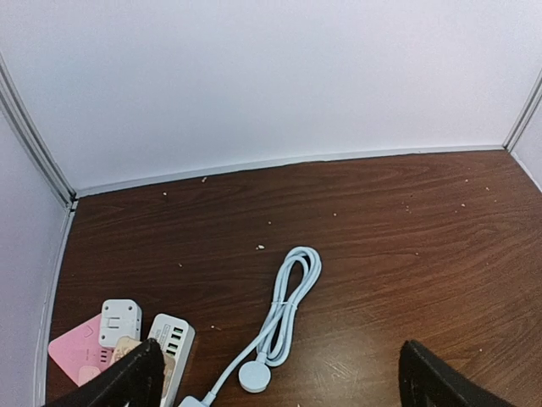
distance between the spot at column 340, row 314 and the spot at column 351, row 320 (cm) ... 1.8
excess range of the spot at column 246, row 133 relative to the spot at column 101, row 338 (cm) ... 22.6
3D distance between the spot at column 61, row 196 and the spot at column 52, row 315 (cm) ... 27.5
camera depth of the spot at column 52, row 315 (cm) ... 34.0
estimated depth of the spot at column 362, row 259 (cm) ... 42.3
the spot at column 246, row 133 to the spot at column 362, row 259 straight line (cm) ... 30.1
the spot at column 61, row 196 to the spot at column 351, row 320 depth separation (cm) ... 13.3
